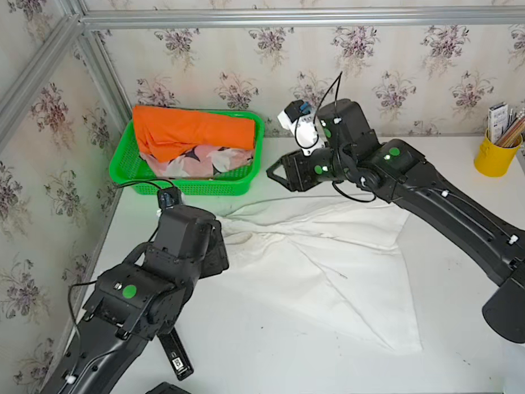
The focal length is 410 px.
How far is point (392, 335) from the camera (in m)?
0.854
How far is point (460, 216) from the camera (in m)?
0.525
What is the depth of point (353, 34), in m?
1.047
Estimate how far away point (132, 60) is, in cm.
108.0
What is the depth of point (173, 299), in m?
0.485
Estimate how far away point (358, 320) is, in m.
0.866
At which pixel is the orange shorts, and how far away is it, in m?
(162, 133), 1.100 m
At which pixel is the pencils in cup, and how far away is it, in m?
(506, 125), 1.088 m
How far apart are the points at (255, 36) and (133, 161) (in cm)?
46.8
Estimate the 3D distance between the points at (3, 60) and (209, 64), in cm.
45.2
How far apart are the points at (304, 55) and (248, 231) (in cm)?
48.0
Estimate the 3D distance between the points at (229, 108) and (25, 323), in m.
0.696
